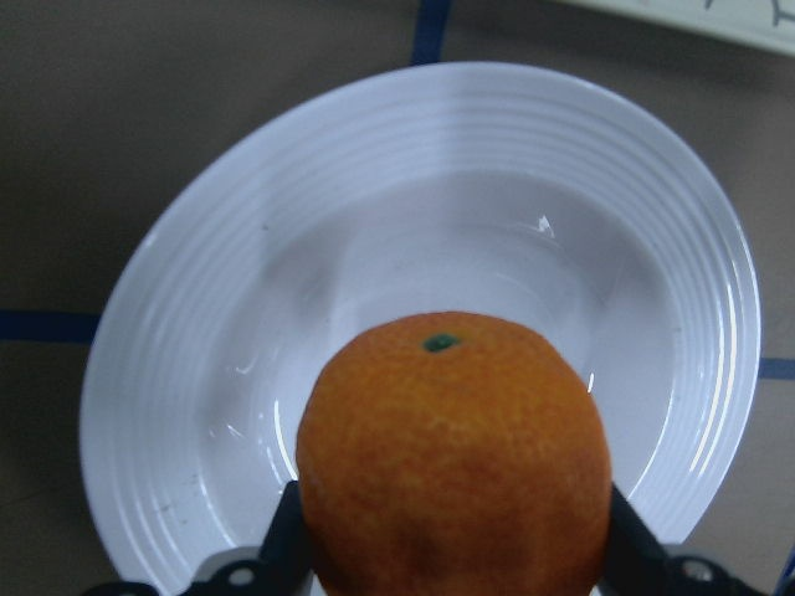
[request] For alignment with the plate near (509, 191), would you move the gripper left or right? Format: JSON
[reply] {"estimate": "right"}
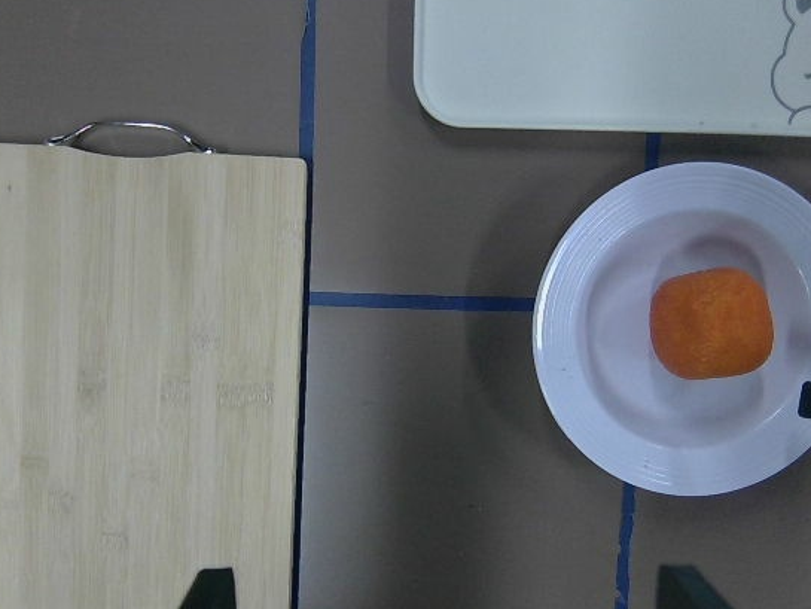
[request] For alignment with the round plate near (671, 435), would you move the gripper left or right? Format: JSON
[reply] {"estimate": "right"}
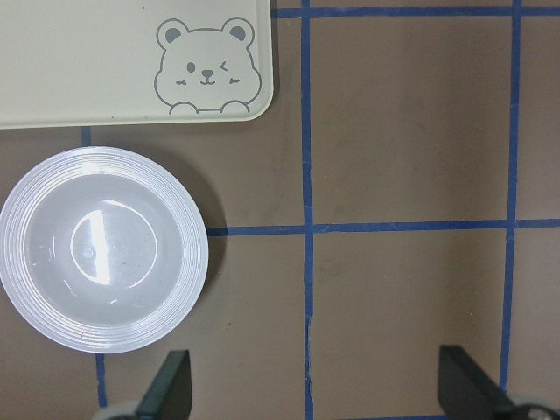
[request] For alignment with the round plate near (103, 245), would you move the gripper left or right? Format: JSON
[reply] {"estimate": "left"}
